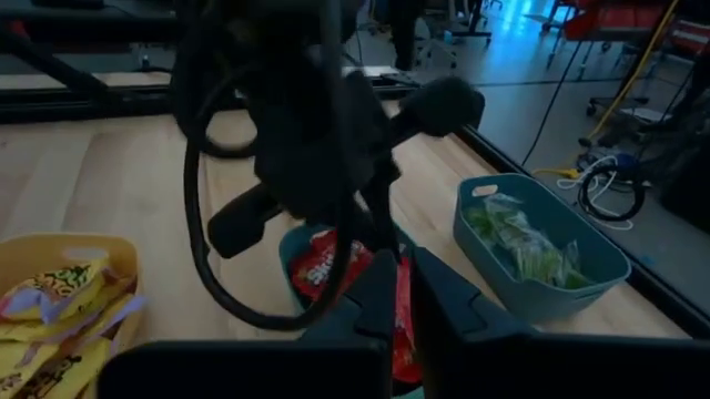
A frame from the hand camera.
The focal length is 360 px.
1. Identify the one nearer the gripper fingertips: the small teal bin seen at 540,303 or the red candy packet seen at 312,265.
the red candy packet
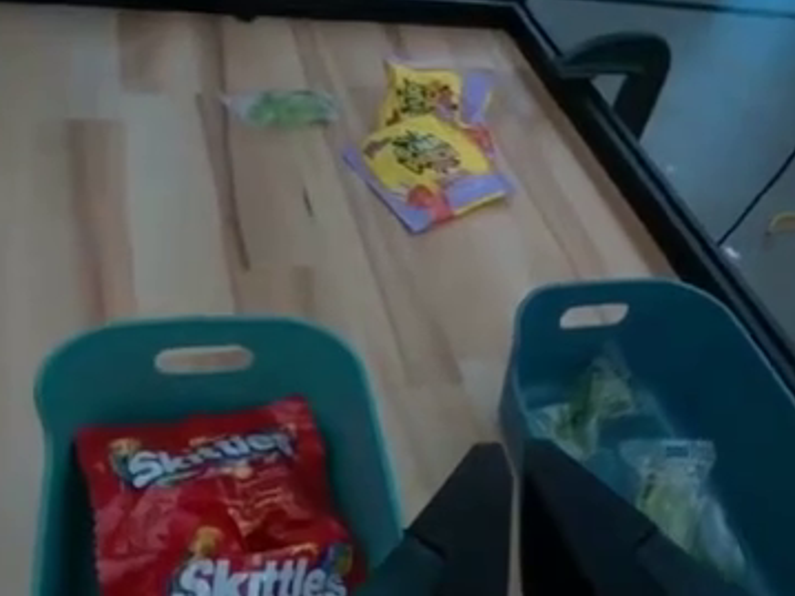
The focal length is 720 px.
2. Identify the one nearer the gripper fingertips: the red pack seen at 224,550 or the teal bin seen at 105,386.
the red pack
